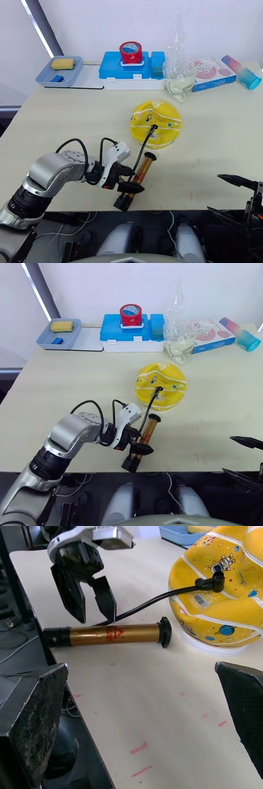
The estimated depth of the spot at [51, 635] from the camera is three hundred twenty-three millimetres.
The spot at [176, 756] appears at a camera distance of two hundred sixteen millimetres.
Of the spot at [2, 714] and the spot at [209, 587], the camera is closer to the spot at [2, 714].
The spot at [198, 714] appears at a camera distance of two hundred fifty-two millimetres.
distance from the spot at [198, 714] to the spot at [209, 587] is roughly one hundred seventy-three millimetres
The picture puts the spot at [108, 722] at a depth of two hundred forty-three millimetres.
